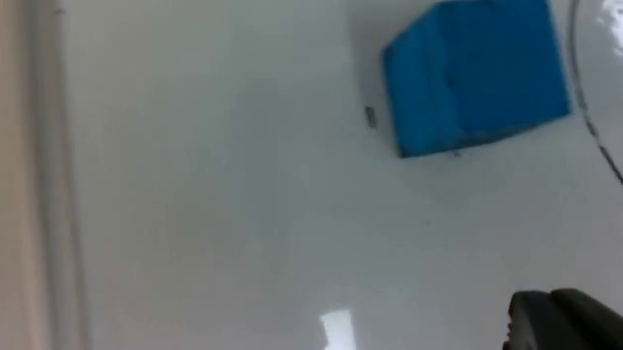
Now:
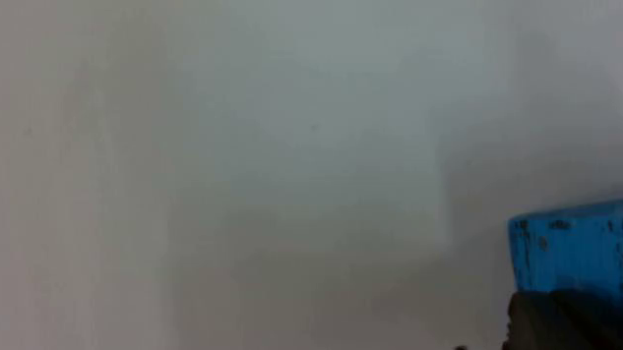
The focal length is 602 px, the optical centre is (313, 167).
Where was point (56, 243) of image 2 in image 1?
[143, 45]
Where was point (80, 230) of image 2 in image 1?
[155, 39]
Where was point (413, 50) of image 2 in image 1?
out of view
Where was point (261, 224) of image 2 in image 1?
[250, 46]
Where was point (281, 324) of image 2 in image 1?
[262, 98]
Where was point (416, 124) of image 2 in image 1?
[335, 2]
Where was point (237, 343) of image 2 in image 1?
[238, 105]
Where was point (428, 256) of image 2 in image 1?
[341, 71]
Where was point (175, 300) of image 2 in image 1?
[205, 80]
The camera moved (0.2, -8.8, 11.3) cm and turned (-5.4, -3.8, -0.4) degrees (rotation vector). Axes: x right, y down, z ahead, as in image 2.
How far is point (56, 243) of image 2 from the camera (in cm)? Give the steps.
Match in image 1: (143, 45)
Lens distortion: small
With the camera's turn undone = (143, 45) rotated by (5.4, 3.8, 0.4) degrees = (183, -14)
Disparity in y = -14 − 243 = -257 px
Pixels from centre = -14 − 167 = -181 px
Depth = (focal length × move down − pixels from centre × move ahead) / disparity = (602 × (-8.8) − (-181) × 11.3) / (-257) = (-5297.6 − (-2045.3)) / (-257) = -3252.3 / (-257) = 12.7 cm
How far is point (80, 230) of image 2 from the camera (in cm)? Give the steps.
Match in image 1: (155, 39)
Lens distortion: small
With the camera's turn undone = (155, 39) rotated by (5.4, 3.8, 0.4) degrees = (195, -20)
Disparity in y = -20 − 230 = -250 px
Pixels from centre = -20 − 167 = -187 px
Depth = (focal length × move down − pixels from centre × move ahead) / disparity = (602 × (-8.8) − (-187) × 11.3) / (-250) = (-5297.6 − (-2113.1)) / (-250) = -3184.5 / (-250) = 12.7 cm
